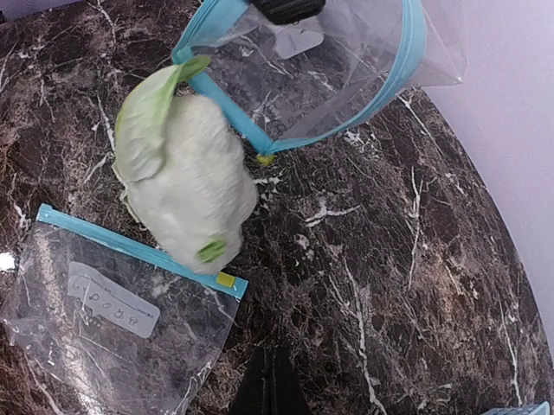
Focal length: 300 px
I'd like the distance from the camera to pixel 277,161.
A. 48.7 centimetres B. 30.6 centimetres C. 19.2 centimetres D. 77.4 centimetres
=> B
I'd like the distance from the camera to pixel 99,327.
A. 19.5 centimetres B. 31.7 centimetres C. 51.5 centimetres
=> A
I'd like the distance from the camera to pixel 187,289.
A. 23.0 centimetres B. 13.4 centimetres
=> A
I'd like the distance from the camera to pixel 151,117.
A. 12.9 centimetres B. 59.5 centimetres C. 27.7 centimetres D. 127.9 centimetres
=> A
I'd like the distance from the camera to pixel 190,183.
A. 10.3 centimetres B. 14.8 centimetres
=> B
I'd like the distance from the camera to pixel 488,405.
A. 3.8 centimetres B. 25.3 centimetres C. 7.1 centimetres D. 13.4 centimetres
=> B
